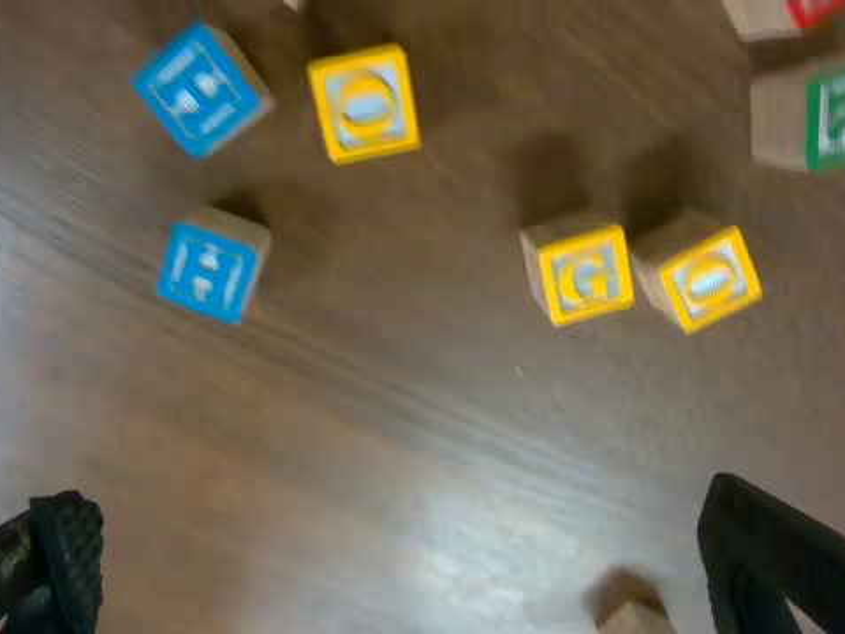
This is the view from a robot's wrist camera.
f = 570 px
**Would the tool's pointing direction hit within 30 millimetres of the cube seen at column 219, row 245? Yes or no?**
no

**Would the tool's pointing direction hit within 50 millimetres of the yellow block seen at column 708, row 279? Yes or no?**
no

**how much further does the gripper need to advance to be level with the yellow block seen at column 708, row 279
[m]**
about 0.120 metres

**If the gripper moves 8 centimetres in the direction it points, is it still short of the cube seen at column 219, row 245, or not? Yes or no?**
yes

